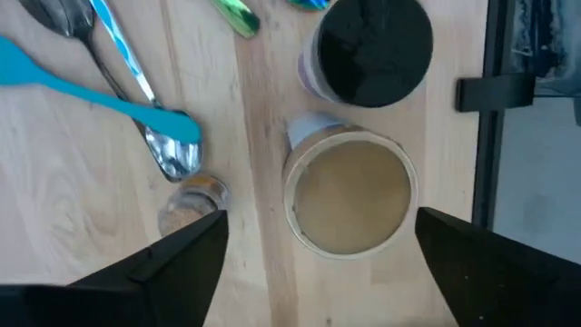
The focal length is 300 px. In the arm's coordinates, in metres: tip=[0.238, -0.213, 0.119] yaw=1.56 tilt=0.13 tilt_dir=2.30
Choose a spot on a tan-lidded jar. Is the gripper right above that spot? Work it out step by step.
Tan-lidded jar: pixel (349, 191)
Where the gripper would land: (312, 200)
Offset right in the image ~ 0.017 m
Offset up in the image ~ 0.003 m
Image right, in the arm's axes = (cos(yaw), sin(yaw)) = (cos(1.56), sin(1.56)) = (0.011, 1.000)
Image up, in the arm's axes = (-sin(yaw), cos(yaw)) = (-1.000, 0.011)
Move = offset right * image right + offset up * image up = 0.017 * (0.011, 1.000) + 0.003 * (-1.000, 0.011) = (-0.003, 0.017) m
Goal = tip + move = (0.238, -0.213) + (-0.003, 0.017) = (0.235, -0.196) m
Length of the move = sqrt((-0.003)**2 + 0.017**2) = 0.017 m
Lined up (within 0.02 m)? 0.017 < 0.02, so yes
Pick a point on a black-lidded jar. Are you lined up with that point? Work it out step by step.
Black-lidded jar: pixel (372, 50)
Where the gripper would land: (312, 200)
Offset right in the image ~ 0.020 m
Offset up in the image ~ 0.059 m
Image right, in the arm's axes = (cos(yaw), sin(yaw)) = (cos(1.56), sin(1.56)) = (0.011, 1.000)
Image up, in the arm's axes = (-sin(yaw), cos(yaw)) = (-1.000, 0.011)
Move = offset right * image right + offset up * image up = 0.020 * (0.011, 1.000) + 0.059 * (-1.000, 0.011) = (-0.059, 0.021) m
Goal = tip + move = (0.238, -0.213) + (-0.059, 0.021) = (0.179, -0.192) m
Length of the move = sqrt((-0.059)**2 + 0.021**2) = 0.063 m
Lined up (within 0.02 m)? 0.063 >= 0.02, so no
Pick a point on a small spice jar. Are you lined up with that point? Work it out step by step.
Small spice jar: pixel (191, 204)
Where the gripper would land: (312, 200)
Offset right in the image ~ -0.067 m
Offset up in the image ~ -0.025 m
Image right, in the arm's axes = (cos(yaw), sin(yaw)) = (cos(1.56), sin(1.56)) = (0.011, 1.000)
Image up, in the arm's axes = (-sin(yaw), cos(yaw)) = (-1.000, 0.011)
Move = offset right * image right + offset up * image up = -0.067 * (0.011, 1.000) + (-0.025) * (-1.000, 0.011) = (0.024, -0.067) m
Goal = tip + move = (0.238, -0.213) + (0.024, -0.067) = (0.262, -0.280) m
Length of the move = sqrt(0.024**2 + (-0.067)**2) = 0.071 m
Lined up (within 0.02 m)? 0.071 >= 0.02, so no
